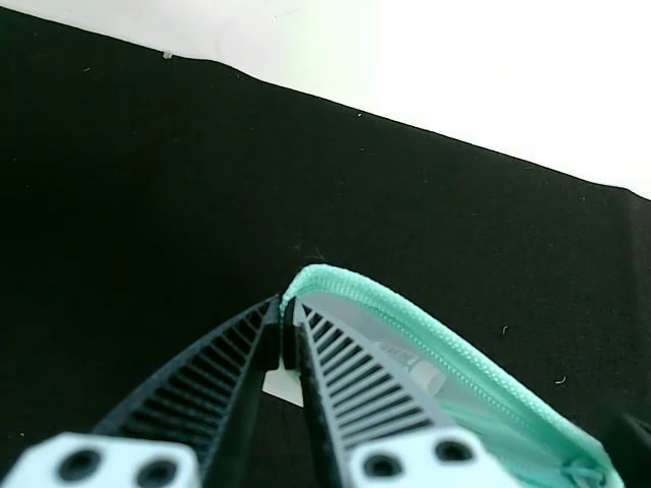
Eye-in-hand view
the spot at pixel (37, 385) z-depth = 229 millimetres
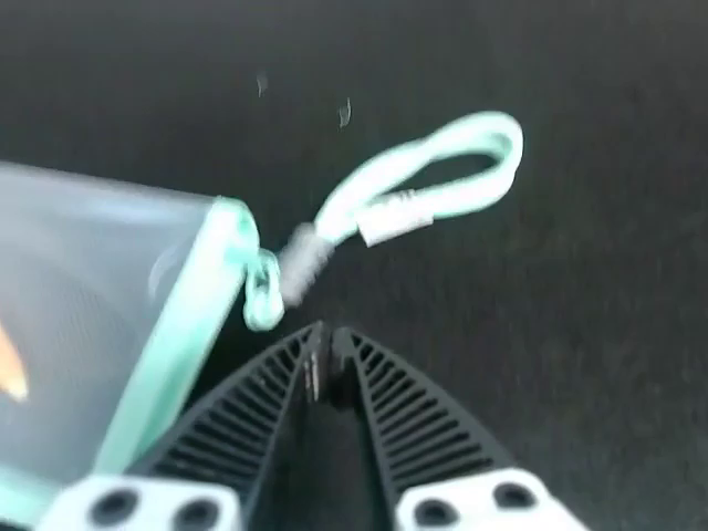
the spot at pixel (94, 106) z-depth = 270 millimetres
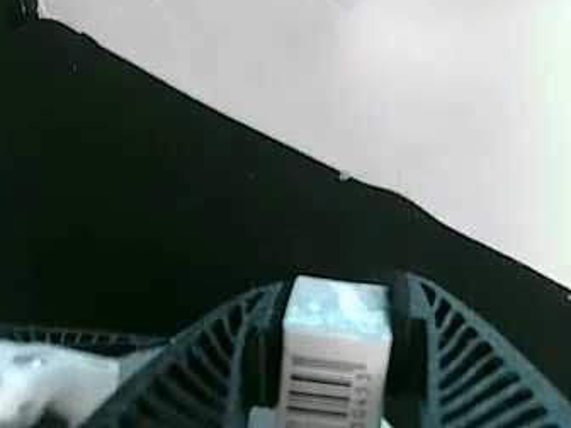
the spot at pixel (519, 277) z-depth = 488 millimetres
